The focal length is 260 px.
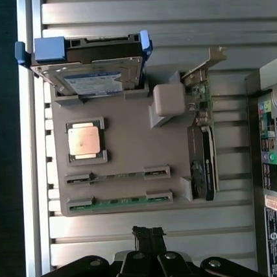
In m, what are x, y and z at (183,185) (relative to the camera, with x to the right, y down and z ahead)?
(0.064, 0.066, 0.359)

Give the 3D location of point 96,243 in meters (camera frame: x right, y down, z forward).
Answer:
(-0.061, 0.154, 0.373)

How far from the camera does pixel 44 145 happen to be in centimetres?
37.6

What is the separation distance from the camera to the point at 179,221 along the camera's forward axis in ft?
1.237

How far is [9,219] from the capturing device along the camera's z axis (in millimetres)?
1192

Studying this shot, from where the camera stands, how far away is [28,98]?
0.377 metres

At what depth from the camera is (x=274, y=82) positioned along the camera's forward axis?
302 millimetres

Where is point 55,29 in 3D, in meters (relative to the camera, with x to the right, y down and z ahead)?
(-0.126, -0.166, 0.385)

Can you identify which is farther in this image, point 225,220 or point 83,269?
point 225,220

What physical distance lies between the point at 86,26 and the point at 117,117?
0.488 feet

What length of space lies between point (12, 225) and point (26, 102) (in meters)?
1.029

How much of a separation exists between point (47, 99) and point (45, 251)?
0.223 metres

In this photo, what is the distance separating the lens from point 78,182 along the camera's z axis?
13.53 inches

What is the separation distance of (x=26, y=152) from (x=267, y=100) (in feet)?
1.149

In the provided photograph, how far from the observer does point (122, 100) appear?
1.229 ft

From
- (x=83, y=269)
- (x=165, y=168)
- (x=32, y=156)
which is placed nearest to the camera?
(x=83, y=269)

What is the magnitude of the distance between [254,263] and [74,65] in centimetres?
37.1

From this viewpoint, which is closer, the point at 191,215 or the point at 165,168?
the point at 165,168

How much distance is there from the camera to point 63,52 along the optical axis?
0.220 meters

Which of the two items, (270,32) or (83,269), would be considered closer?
(83,269)

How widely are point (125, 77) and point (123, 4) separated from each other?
17.6cm

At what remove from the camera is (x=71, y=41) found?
226 mm

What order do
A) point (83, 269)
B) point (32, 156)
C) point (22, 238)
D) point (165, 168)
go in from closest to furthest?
point (83, 269) → point (165, 168) → point (32, 156) → point (22, 238)
